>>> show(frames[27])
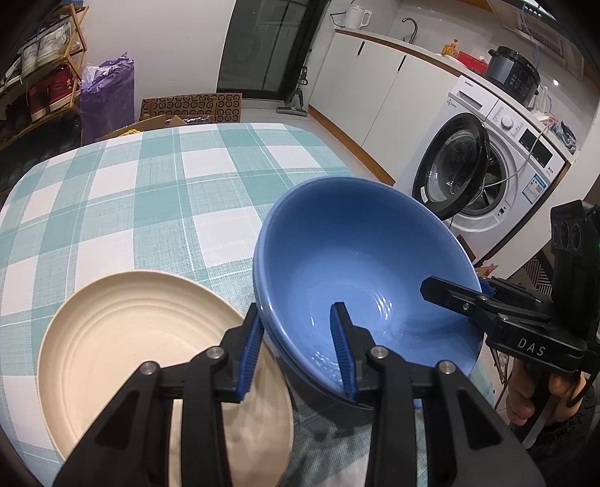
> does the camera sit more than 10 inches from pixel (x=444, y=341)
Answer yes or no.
No
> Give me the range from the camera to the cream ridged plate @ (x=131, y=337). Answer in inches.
5.5 inches
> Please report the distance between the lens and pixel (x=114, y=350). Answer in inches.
5.0 inches
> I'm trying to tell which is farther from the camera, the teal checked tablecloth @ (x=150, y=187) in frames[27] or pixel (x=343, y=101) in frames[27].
Pixel (x=343, y=101) in frames[27]
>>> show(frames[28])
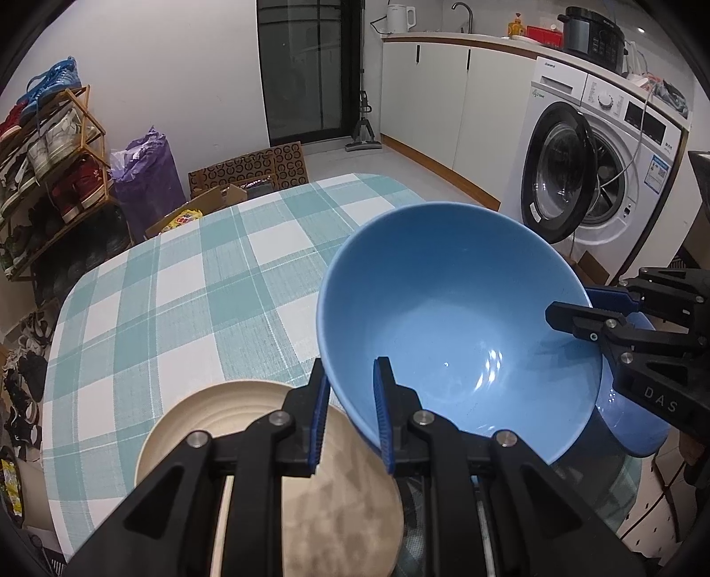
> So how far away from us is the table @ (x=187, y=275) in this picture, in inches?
12.7 inches
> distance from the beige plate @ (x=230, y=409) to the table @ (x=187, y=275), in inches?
8.6 inches
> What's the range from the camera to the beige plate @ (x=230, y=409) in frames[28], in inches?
7.4 inches
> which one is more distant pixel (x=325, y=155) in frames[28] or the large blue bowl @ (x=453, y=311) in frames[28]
Pixel (x=325, y=155) in frames[28]
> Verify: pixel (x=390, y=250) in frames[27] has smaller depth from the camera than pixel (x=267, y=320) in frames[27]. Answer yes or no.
No
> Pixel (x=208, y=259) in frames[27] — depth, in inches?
8.6 inches
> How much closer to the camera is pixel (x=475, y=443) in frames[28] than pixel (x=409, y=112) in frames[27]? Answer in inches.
37.0 inches
